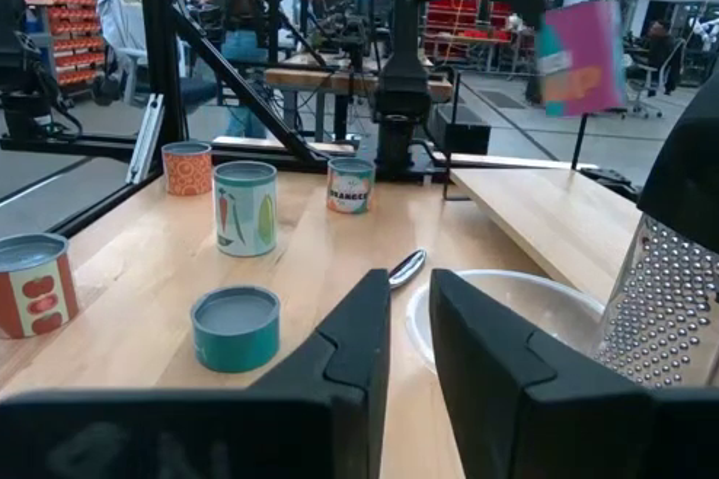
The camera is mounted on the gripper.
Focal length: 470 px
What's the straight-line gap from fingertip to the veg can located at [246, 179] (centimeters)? 38.5 centimeters
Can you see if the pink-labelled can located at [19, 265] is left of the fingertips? Yes
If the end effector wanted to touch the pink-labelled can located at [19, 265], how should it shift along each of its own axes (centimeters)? Left 26.6 centimeters, down 9.8 centimeters, forward 20.9 centimeters
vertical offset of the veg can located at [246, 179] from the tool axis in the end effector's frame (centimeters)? Down 7.5 centimeters
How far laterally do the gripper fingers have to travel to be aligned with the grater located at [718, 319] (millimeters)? Right 117 millimeters
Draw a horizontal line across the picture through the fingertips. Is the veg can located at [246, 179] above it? Yes
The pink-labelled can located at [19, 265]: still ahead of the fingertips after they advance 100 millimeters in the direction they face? Yes
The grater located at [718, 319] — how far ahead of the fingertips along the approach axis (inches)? 2.0 inches
